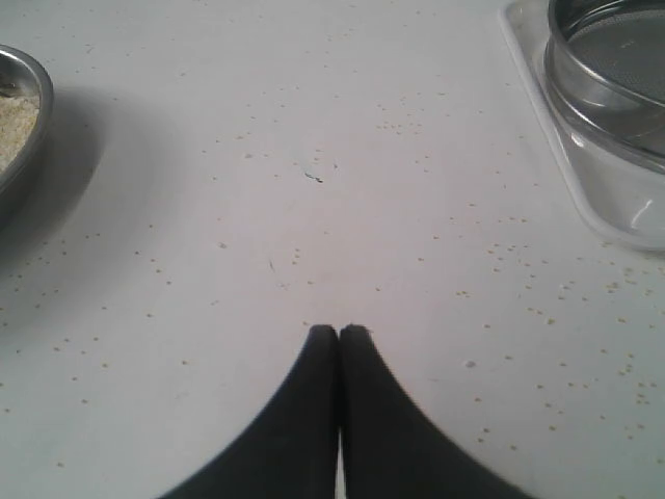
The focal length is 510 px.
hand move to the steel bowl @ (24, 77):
left by 218 millimeters / up by 42 millimeters / forward by 277 millimeters
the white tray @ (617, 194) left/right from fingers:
right by 164 millimeters
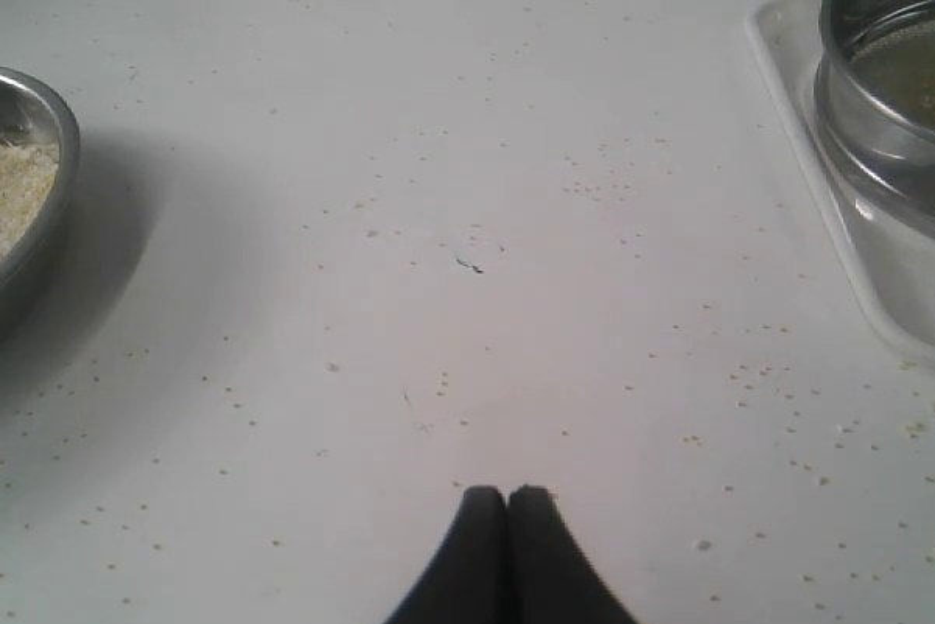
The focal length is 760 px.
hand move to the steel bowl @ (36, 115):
left by 218 millimeters / up by 42 millimeters / forward by 277 millimeters
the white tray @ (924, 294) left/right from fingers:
right by 163 millimeters
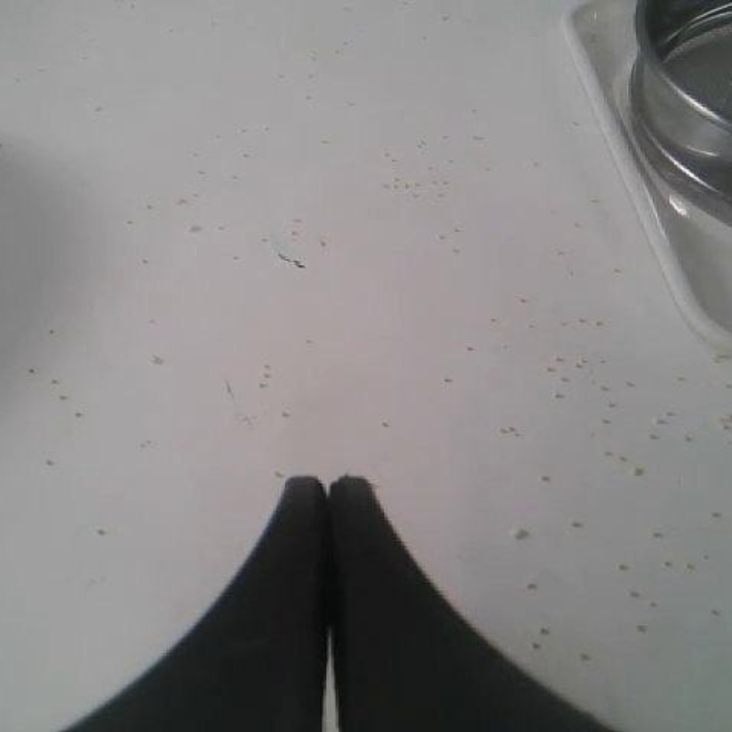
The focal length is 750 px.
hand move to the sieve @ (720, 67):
right by 204 millimeters / up by 62 millimeters / forward by 308 millimeters
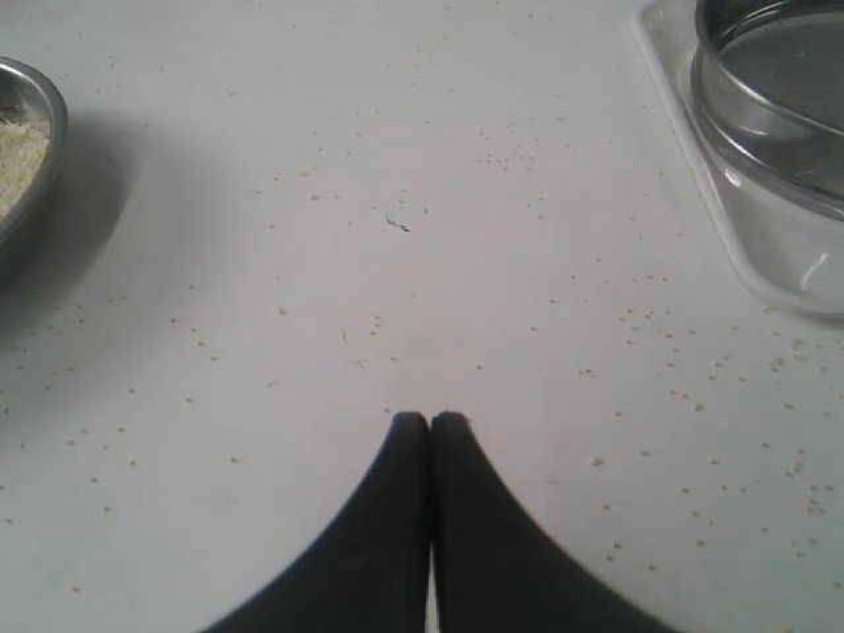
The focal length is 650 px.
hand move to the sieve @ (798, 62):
right by 217 millimeters / up by 60 millimeters / forward by 300 millimeters
